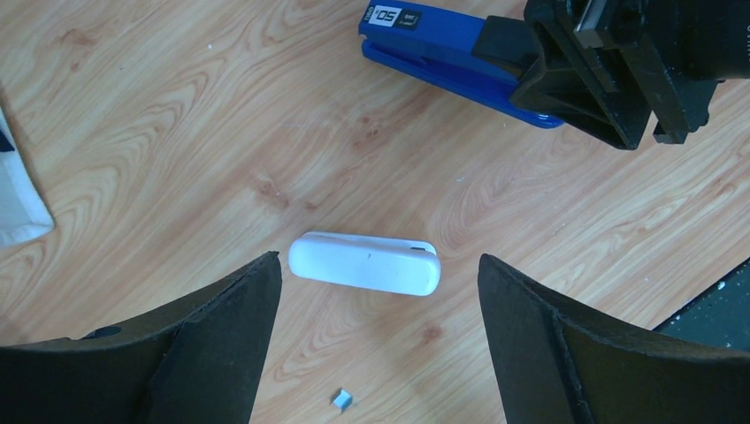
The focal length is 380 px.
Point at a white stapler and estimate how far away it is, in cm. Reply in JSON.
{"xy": [364, 263], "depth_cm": 25.5}
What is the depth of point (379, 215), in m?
0.30
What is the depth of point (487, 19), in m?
0.22
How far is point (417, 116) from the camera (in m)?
0.29
